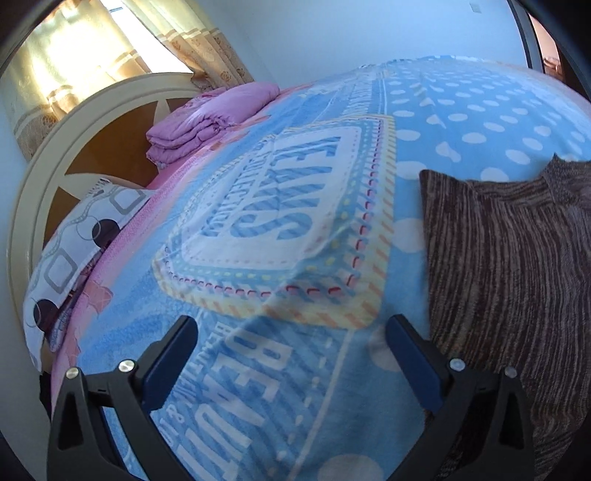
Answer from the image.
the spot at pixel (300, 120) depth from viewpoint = 38 centimetres
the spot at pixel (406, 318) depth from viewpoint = 10 centimetres
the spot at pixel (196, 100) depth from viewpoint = 85 centimetres
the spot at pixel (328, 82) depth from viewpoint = 65 centimetres
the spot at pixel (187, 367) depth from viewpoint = 13 centimetres
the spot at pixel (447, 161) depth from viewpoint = 16 centimetres
